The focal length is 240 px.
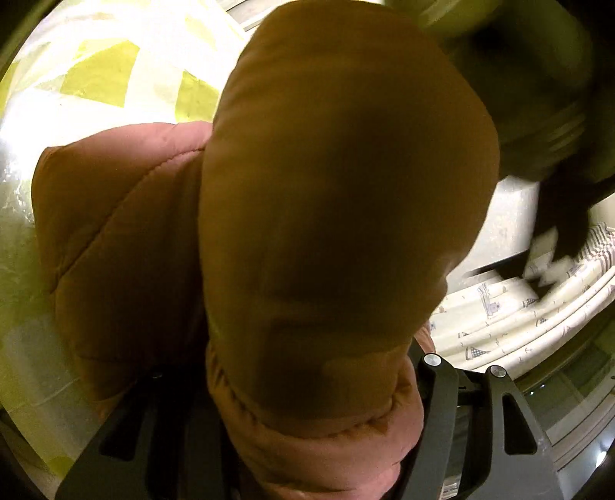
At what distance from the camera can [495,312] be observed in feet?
2.99

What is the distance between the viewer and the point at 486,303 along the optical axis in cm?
96.9

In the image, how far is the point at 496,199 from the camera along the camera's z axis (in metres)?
1.14

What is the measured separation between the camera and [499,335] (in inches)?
29.68

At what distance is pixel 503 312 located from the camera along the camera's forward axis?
2.814 feet

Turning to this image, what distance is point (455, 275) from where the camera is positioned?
4.136 feet

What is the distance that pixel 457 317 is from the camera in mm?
990

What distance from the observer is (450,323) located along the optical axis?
986mm
